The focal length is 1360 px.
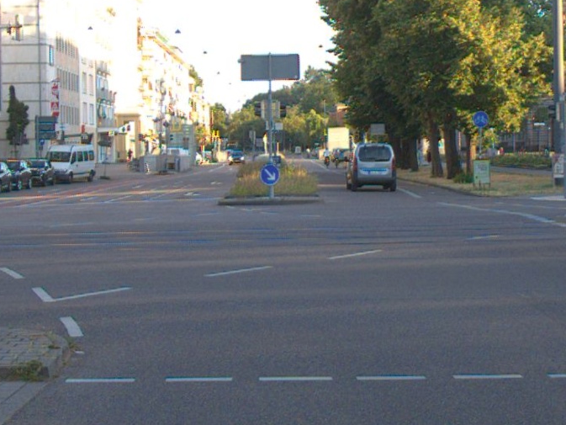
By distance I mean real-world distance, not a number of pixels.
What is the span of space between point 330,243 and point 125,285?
6.67 metres

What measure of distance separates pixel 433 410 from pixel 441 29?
50.6 metres

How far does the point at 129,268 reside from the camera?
18.4 metres

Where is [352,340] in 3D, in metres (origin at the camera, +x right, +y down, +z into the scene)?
(0.60, 1.04, 11.61)

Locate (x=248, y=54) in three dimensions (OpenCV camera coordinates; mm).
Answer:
(-1162, -5106, 45918)

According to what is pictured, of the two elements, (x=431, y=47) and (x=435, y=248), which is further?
(x=431, y=47)

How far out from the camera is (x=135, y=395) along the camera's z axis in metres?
9.20

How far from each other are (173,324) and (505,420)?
204 inches

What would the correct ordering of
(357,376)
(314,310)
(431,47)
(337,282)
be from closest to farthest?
(357,376) → (314,310) → (337,282) → (431,47)

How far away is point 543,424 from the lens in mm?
8063

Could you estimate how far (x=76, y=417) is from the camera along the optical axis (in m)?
8.35

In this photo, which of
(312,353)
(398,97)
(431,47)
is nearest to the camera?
(312,353)

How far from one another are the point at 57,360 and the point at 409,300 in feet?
18.1

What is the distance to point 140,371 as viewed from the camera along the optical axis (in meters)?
10.1

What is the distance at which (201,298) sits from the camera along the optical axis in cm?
1487

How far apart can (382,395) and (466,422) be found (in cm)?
95

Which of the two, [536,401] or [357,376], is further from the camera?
[357,376]

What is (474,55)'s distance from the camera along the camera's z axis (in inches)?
2212

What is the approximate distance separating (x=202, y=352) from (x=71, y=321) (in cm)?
262

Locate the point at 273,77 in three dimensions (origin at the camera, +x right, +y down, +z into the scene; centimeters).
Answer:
(-32, -440, 4602)

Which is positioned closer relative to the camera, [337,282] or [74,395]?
[74,395]

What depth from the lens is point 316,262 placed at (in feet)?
62.3

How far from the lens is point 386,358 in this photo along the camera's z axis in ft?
35.2
